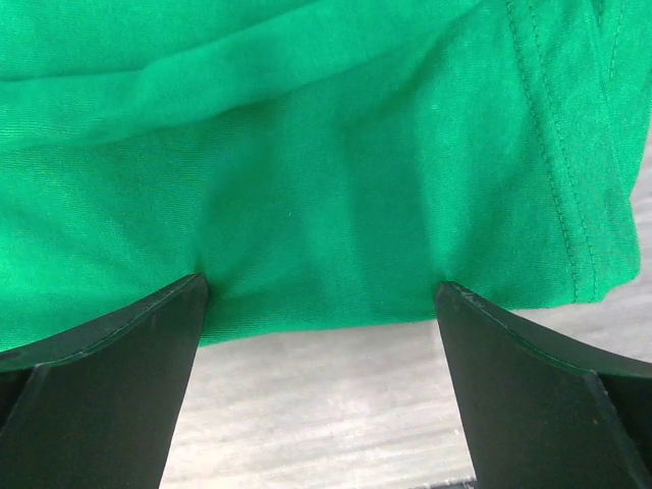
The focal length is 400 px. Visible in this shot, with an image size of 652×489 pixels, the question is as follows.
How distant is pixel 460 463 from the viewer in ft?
0.611

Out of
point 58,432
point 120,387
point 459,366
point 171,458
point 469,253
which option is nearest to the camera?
point 58,432

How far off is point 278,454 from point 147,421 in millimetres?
95

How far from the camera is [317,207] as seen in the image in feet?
0.468

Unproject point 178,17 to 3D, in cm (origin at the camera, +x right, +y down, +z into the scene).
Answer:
(-4.7, -7.1, 12.4)

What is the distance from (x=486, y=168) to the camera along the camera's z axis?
14.0 centimetres

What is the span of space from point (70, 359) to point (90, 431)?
1.7 cm

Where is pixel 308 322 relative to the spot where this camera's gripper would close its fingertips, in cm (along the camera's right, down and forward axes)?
(-0.5, 1.2, 0.3)

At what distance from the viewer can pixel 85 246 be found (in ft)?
0.466

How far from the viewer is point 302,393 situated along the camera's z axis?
17.0 cm

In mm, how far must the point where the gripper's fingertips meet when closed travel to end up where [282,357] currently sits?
36

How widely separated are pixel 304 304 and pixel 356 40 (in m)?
0.092

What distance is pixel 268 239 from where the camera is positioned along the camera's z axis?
0.475ft

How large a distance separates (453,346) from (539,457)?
53 mm

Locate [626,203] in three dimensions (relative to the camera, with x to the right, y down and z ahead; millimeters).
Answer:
(107, -15, 142)

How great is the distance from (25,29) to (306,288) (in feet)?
0.402

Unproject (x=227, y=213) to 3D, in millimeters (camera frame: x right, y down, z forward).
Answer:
(-36, -11, 143)

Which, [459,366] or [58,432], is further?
[459,366]

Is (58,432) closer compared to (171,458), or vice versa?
(58,432)

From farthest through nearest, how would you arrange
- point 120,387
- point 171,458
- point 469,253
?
point 171,458 > point 469,253 > point 120,387

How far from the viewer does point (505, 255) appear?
145mm

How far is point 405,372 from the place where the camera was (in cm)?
17.0

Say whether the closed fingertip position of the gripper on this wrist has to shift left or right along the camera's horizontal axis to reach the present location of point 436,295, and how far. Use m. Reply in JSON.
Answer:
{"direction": "right", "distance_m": 0.044}

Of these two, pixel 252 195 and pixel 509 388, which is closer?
pixel 509 388

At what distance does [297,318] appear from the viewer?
0.151m

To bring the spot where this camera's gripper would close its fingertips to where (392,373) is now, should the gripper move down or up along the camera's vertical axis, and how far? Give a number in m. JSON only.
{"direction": "down", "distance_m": 0.037}

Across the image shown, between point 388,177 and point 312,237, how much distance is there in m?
0.035
